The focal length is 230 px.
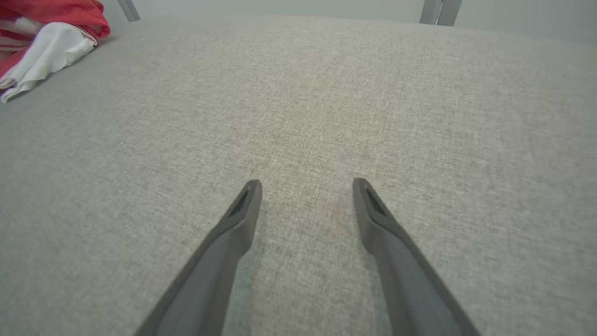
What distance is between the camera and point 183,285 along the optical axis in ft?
0.20

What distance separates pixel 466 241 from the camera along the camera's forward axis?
0.09 meters

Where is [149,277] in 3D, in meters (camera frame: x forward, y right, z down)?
(0.101, -0.067, 0.049)

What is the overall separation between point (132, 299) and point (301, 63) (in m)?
0.20

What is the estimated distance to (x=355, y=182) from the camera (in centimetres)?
10.3

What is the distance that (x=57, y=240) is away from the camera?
0.12 meters

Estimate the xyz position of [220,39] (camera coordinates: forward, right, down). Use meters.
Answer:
(0.263, -0.090, -0.147)

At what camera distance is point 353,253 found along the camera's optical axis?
0.10m

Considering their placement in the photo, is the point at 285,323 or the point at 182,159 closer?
the point at 285,323

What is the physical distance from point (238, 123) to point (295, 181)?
0.208ft

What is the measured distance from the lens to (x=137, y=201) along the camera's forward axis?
0.413 feet

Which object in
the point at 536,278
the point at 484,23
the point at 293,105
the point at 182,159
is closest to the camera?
the point at 536,278

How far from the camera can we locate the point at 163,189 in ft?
0.42

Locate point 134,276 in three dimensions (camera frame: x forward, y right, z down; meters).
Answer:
(0.102, -0.074, 0.050)

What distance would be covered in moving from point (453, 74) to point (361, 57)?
0.07 metres

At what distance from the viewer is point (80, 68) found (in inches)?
10.31

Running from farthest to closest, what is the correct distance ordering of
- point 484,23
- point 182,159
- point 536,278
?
point 484,23, point 182,159, point 536,278

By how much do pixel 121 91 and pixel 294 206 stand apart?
0.20 m

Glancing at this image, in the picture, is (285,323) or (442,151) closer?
(285,323)

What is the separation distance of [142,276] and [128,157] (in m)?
0.08

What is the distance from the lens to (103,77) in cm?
23.3

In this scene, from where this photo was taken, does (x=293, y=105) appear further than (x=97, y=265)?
Yes

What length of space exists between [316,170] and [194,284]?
0.08 meters
